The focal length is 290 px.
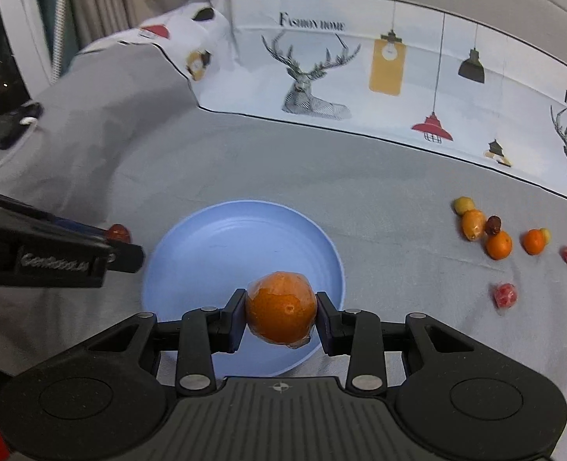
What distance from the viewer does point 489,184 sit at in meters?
0.379

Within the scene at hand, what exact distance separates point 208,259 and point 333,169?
0.701 feet

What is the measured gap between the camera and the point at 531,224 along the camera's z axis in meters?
0.330

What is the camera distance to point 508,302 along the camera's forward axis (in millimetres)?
250

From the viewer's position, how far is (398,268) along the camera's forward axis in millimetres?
304

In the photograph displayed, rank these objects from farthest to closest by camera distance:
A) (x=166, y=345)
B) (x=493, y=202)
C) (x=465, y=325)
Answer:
1. (x=493, y=202)
2. (x=465, y=325)
3. (x=166, y=345)

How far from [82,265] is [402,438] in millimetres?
112

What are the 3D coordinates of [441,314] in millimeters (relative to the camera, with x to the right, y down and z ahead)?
(165, 88, 265)

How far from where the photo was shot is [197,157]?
0.418 m

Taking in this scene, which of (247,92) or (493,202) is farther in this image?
(247,92)

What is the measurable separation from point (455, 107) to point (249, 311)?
539 millimetres

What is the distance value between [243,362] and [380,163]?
0.329 metres

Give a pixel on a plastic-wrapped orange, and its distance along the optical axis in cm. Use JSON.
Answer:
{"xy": [280, 306], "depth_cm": 11.8}

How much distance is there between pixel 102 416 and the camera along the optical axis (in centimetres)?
4.0

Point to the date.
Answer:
(118, 234)

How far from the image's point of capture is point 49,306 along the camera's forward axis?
26.5cm

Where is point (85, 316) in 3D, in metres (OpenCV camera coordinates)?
(-0.221, 0.096, 0.262)

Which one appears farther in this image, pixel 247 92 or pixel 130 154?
pixel 247 92

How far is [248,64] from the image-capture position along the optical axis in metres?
0.536
